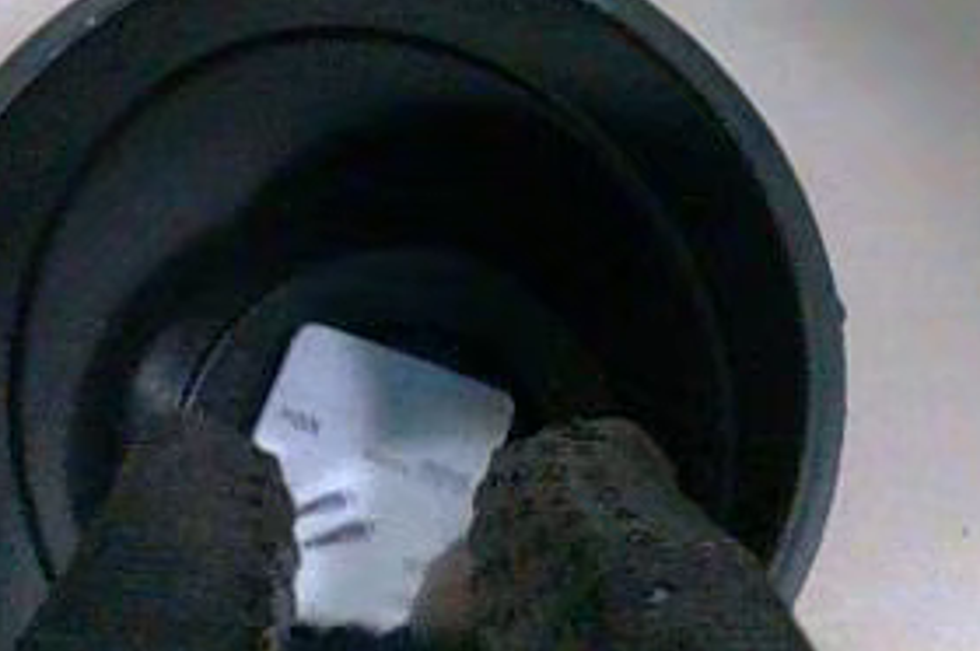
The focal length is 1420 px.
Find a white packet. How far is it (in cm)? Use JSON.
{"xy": [383, 453], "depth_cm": 59.0}
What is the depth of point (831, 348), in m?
0.37
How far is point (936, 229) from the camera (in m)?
0.60
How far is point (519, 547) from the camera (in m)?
0.09
